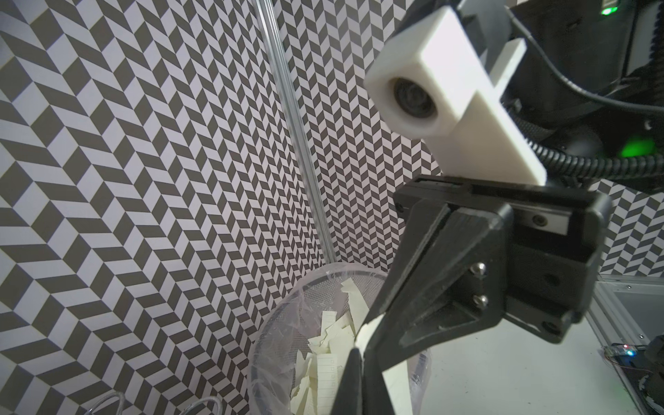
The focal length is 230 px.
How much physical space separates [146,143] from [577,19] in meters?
0.450

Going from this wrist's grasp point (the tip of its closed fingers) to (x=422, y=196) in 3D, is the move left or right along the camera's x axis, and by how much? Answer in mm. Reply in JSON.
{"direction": "right", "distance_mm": 41}

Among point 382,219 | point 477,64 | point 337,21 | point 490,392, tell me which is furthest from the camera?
point 382,219

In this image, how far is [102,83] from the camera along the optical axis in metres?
0.281

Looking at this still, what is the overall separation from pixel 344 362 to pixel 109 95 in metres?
0.466

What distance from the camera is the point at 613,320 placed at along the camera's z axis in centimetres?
52.0

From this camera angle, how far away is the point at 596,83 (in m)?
0.127

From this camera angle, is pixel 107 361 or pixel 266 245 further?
pixel 266 245

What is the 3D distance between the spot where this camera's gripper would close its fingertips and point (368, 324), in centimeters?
1.5

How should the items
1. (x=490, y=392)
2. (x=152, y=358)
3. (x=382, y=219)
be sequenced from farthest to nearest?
(x=382, y=219) > (x=490, y=392) > (x=152, y=358)

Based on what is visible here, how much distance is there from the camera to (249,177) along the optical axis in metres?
0.496

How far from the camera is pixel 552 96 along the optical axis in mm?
132

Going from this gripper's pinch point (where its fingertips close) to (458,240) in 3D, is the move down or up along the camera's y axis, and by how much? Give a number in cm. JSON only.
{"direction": "up", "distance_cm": 4.3}

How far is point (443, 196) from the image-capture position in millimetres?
127

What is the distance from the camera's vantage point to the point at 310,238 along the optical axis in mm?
740

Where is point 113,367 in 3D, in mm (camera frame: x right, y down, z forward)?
(-308, 173, 297)

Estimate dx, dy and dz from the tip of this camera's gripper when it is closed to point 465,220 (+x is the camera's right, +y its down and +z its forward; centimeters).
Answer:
(5.2, -5.2, 1.1)

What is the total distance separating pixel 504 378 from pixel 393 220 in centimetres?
43.6

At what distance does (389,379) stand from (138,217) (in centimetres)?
38.0

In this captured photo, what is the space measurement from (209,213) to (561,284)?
46.6 centimetres

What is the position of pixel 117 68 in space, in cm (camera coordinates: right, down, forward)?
(-29.6, -18.2, 29.3)

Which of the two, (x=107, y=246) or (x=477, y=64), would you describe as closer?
(x=477, y=64)

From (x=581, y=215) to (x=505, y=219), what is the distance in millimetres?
25

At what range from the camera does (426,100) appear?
88 mm

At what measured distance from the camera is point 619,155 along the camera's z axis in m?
0.149

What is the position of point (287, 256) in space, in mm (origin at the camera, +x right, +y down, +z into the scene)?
(-174, 87, 626)
